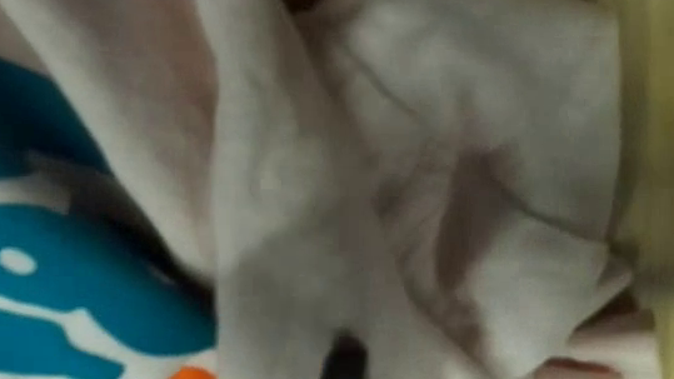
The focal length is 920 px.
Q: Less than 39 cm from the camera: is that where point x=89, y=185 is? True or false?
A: True
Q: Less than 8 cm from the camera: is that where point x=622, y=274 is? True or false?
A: False
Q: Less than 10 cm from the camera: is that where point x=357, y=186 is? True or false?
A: False
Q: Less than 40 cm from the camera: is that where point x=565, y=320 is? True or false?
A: True
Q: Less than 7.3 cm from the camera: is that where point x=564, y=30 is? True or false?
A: False
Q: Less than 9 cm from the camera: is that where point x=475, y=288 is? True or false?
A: False
